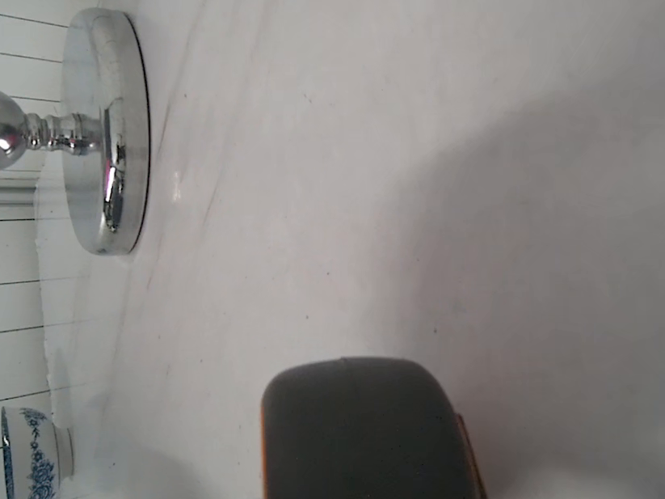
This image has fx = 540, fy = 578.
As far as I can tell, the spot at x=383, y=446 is 0.090 metres from the camera.
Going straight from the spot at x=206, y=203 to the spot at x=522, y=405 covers 0.179 metres.
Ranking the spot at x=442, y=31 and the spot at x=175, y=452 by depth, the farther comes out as the spot at x=175, y=452.
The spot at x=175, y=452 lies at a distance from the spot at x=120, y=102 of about 0.185 metres.
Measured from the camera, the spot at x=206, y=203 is 0.255 metres away.
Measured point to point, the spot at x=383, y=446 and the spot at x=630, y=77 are 0.072 metres apart.
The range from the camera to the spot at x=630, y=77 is 0.090 metres.
